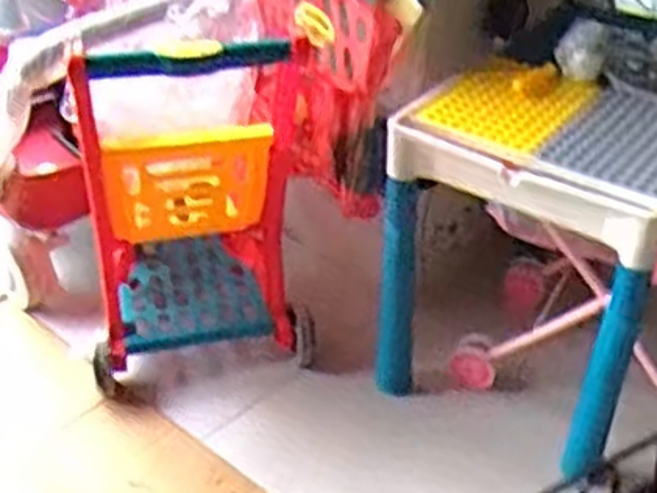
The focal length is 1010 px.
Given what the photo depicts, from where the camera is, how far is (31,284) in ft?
4.851

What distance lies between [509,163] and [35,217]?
31.33 inches

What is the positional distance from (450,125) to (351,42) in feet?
0.619

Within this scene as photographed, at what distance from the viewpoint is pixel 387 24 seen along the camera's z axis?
119.5 cm

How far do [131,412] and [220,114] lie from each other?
16.61 inches

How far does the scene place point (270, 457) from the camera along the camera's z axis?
4.112 ft

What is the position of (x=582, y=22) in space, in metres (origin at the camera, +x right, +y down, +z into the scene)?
(0.306, -0.270, 1.221)

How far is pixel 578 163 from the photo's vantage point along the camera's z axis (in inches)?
43.58

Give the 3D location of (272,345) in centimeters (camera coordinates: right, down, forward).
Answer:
(-7.7, 13.6, 137.7)

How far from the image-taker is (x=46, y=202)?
153.2cm

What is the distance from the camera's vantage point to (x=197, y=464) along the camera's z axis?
4.174 feet

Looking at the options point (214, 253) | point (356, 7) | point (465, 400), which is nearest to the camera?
point (356, 7)

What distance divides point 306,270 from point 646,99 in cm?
57.3

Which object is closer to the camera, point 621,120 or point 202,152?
point 621,120

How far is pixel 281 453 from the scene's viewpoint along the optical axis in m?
1.259

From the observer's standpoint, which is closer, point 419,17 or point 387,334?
point 419,17

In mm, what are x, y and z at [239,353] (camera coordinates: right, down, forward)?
(-122, 147, 1382)

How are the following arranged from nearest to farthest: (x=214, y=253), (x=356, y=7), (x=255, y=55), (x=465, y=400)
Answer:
(x=255, y=55), (x=356, y=7), (x=465, y=400), (x=214, y=253)

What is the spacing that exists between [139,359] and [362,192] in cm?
37.5

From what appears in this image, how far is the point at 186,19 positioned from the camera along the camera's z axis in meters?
1.287

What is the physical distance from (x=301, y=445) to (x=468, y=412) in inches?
8.83

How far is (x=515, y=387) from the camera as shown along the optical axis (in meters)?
1.349

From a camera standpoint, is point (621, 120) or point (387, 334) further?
point (387, 334)
